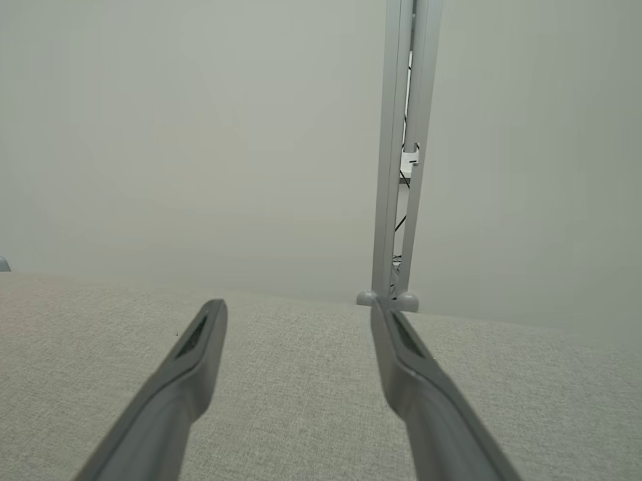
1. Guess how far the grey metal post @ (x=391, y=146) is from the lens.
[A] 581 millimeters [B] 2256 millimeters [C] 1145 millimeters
[A] 581 millimeters
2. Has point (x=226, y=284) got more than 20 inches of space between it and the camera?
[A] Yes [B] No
[A] Yes
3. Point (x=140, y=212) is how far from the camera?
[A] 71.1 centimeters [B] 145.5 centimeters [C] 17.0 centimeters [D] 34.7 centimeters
[A] 71.1 centimeters
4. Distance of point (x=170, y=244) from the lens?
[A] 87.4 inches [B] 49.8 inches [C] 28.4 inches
[C] 28.4 inches
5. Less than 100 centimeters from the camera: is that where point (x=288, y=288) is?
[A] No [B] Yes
[B] Yes
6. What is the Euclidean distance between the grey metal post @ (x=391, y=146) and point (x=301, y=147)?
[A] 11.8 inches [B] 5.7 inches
[B] 5.7 inches
